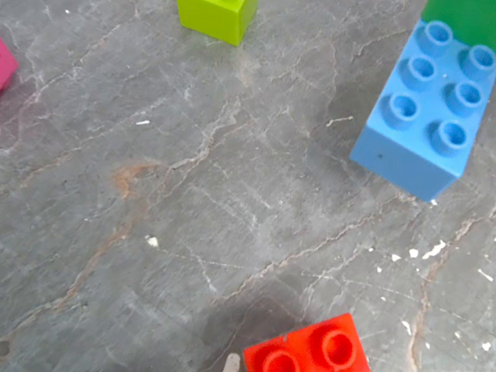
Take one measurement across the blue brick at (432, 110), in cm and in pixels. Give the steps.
Physical span ≈ 5.1 cm
Edge pixels: (396, 184), (465, 45)
Span in pixels = √((465 − 396)² + (184 − 45)²) = 155 px
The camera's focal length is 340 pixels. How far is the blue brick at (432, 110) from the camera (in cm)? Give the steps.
Distance from the camera = focal length × physical span / span in pixels = 340 × 5.1 / 155 = 11.2 cm
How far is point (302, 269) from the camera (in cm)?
13.9
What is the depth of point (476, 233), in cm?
15.9
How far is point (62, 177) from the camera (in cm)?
13.6
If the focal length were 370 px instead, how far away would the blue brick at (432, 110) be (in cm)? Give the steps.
Distance from the camera = focal length × physical span / span in pixels = 370 × 5.1 / 155 = 12.2 cm
